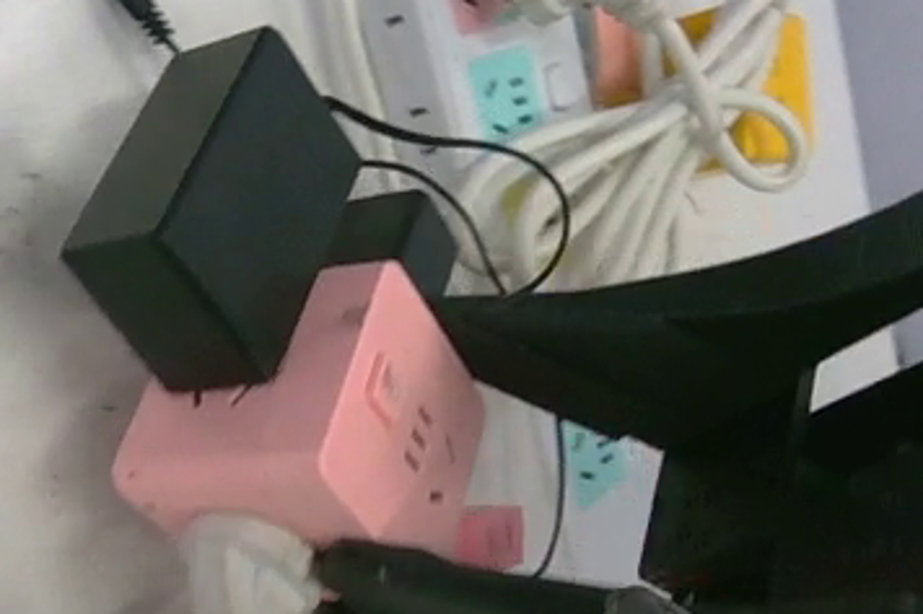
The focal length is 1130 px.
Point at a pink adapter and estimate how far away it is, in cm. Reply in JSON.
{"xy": [330, 452], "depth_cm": 23.0}
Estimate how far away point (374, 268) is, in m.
0.251
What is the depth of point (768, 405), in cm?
25.9
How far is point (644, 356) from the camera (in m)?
0.258
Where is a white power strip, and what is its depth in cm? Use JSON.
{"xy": [483, 73], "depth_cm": 36.4}
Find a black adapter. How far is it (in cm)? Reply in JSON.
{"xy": [193, 255], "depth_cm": 22.7}
